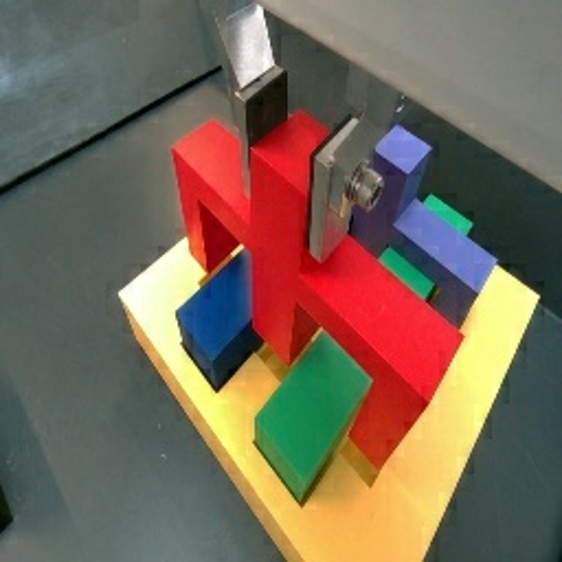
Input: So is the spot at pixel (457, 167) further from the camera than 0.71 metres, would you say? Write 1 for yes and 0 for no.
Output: 0
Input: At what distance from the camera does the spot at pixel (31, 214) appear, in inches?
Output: Estimated at 14.3 inches.
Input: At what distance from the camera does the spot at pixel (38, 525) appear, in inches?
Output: Its depth is about 9.0 inches.
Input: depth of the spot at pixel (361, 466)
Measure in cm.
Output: Estimated at 22.2 centimetres.
